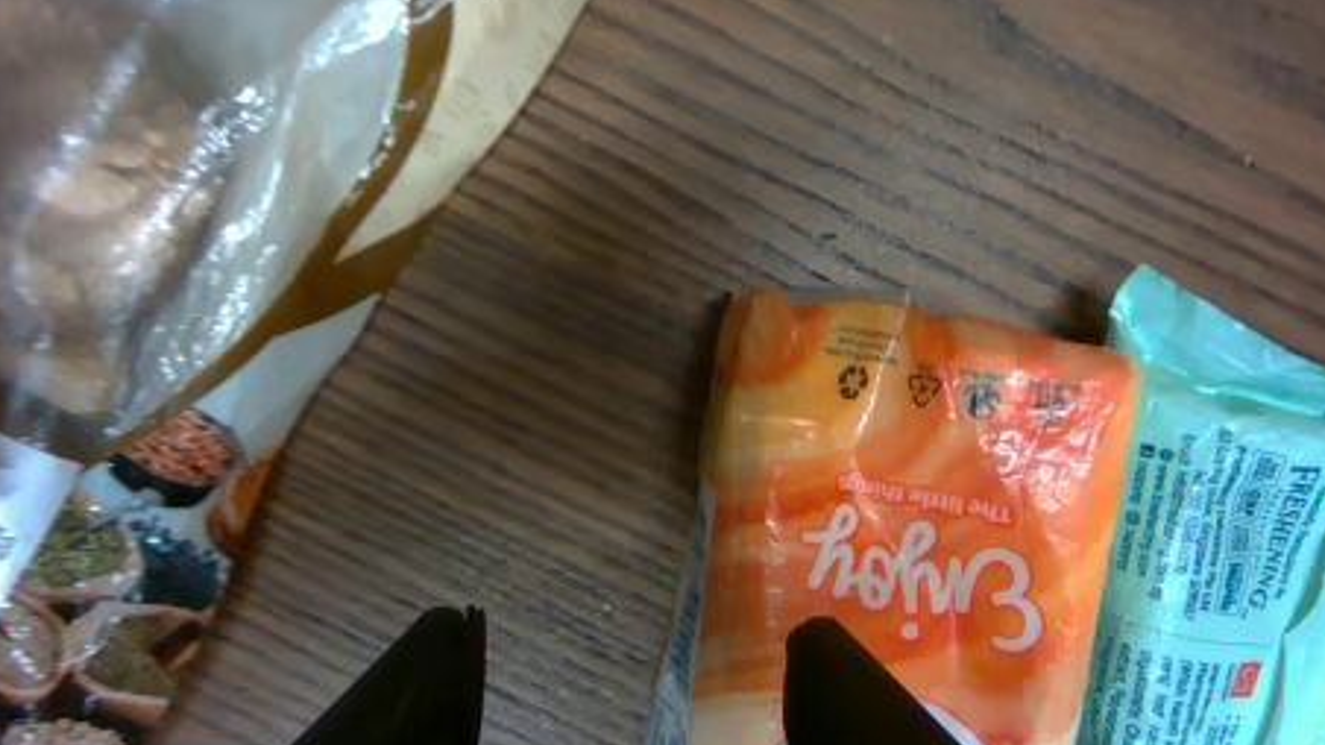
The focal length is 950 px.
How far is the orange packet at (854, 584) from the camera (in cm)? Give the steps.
Real span: about 5.2 cm
Endpoints: (690, 554), (1094, 628)
Span in pixels = sqrt((1094 - 690)^2 + (628 - 554)^2) = 411 px
Depth = focal length * real span / span in pixels = 950 * 5.2 / 411 = 12.0 cm
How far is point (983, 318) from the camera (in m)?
0.146
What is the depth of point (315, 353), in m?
0.140
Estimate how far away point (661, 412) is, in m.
0.147
